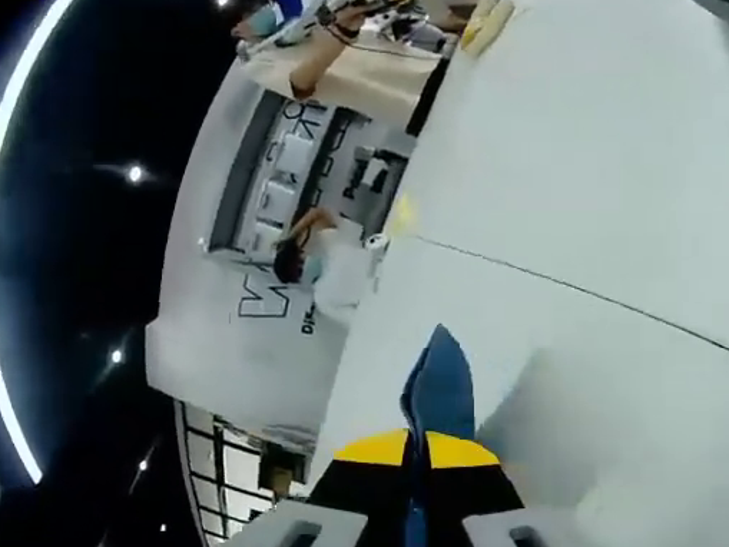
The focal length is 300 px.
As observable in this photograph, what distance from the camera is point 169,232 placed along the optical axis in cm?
258.3

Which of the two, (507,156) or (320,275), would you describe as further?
(320,275)

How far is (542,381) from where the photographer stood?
142 millimetres

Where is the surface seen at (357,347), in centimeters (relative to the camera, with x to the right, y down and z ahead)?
(-2.1, 19.7, 79.7)

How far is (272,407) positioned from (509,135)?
10.265 feet

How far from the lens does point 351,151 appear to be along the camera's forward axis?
2.567m

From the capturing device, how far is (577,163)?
0.156 meters

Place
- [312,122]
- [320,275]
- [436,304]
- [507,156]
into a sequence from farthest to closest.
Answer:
[312,122] > [320,275] > [436,304] > [507,156]

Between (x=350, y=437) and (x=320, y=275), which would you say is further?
(x=320, y=275)

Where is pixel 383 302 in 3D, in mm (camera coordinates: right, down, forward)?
(39, 61, 632)

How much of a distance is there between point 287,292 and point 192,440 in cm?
300.4

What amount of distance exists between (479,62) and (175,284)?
3067mm

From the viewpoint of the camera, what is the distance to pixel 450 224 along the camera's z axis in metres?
0.373

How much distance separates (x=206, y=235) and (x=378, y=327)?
6.219ft

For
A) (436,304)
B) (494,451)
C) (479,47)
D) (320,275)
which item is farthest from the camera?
(320,275)

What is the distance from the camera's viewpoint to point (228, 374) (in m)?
2.732

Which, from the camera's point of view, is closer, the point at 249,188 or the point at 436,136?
the point at 436,136

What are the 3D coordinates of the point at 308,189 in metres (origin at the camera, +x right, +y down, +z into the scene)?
(-0.435, -0.635, 2.227)

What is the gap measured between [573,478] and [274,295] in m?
2.839

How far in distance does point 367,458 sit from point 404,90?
42.26 inches

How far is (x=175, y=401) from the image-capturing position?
3.346 metres

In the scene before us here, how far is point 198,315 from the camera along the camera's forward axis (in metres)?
2.677

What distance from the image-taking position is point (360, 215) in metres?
2.670
